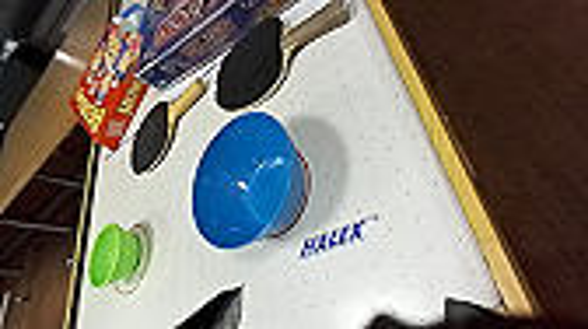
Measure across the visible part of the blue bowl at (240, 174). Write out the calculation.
Actual size ≈ 13.5 cm
Endpoints: (221, 134), (269, 231)
Size in pixels = sqrt((269 - 221)^2 + (231 - 134)^2) = 108 px
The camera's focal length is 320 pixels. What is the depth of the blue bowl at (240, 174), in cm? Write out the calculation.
Distance = focal length * actual size / size in pixels = 320 * 13.5 / 108 = 40.0 cm
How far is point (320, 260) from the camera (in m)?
0.326
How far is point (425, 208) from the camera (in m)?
0.275
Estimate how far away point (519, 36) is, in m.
0.971
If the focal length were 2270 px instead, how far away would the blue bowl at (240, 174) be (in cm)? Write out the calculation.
Distance = focal length * actual size / size in pixels = 2270 * 13.5 / 108 = 283.8 cm
